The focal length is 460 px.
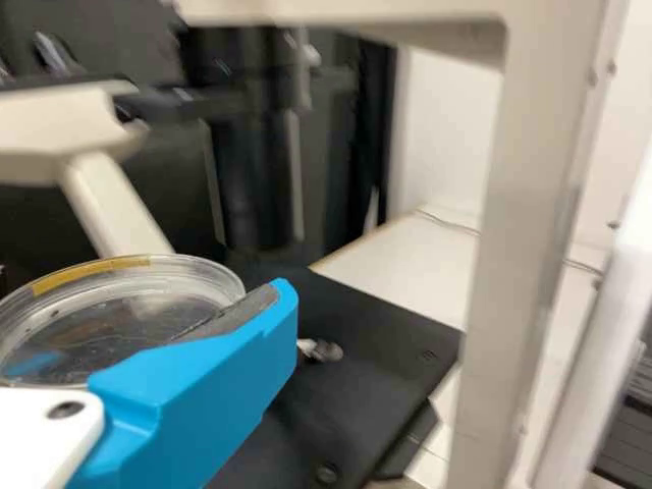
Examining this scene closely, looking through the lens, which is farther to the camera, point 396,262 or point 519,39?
point 396,262

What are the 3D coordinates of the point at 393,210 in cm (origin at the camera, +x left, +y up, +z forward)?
(-15.0, 7.4, 102.2)

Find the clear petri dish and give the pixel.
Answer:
[113, 279]

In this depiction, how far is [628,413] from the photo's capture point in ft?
0.926

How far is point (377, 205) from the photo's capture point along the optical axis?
1.017 m

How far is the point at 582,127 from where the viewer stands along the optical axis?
0.426ft

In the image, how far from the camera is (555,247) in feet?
0.502

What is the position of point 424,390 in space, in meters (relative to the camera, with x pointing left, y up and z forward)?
(-0.055, -0.082, 0.256)

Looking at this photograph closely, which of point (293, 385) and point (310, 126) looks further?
point (310, 126)

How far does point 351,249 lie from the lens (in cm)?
82.6

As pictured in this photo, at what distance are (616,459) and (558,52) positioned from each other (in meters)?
0.236

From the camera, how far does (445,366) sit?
0.901ft

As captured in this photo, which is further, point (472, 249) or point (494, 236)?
point (472, 249)

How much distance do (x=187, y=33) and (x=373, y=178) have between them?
819 millimetres

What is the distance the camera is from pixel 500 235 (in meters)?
0.150

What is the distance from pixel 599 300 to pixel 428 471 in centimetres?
11.3

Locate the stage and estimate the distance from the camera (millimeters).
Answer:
(357,357), 283 millimeters

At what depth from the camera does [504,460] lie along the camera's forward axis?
191 mm

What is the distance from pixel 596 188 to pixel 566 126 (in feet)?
2.430
